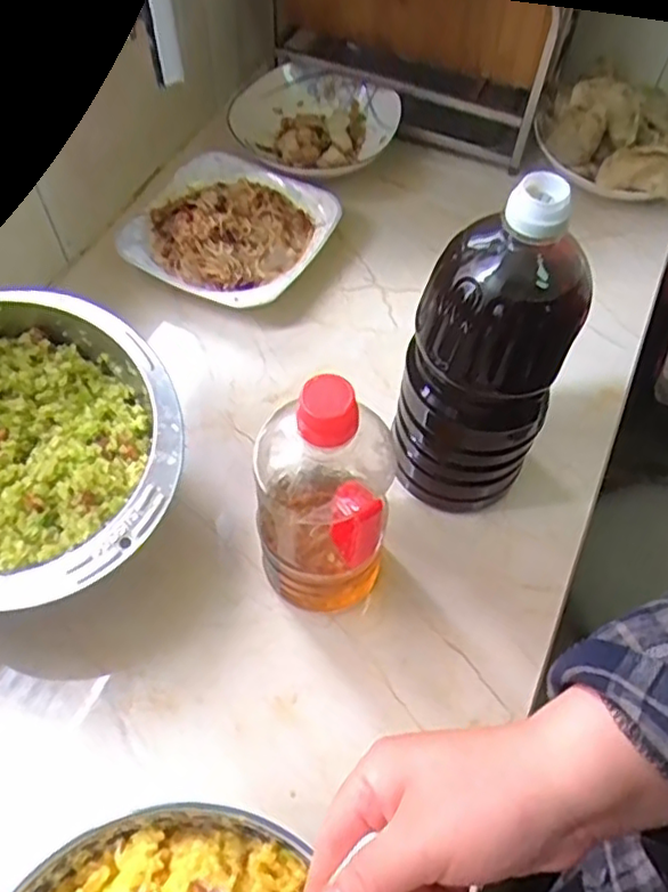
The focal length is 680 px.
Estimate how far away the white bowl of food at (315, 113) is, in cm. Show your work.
Opposite edges: (233, 99), (390, 142)
Actual size ≈ 18.8 cm
Size in the image = √((390 − 233)² + (142 − 99)²) = 163 px
Depth = focal length × actual size / size in the image = 680 × 18.8 / 163 = 78.4 cm
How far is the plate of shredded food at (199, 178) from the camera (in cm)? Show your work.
Opposite edges: (116, 248), (341, 211)
Actual size ≈ 23.4 cm
Size in the image = √((341 − 116)² + (248 − 211)²) = 228 px
Depth = focal length × actual size / size in the image = 680 × 23.4 / 228 = 69.8 cm
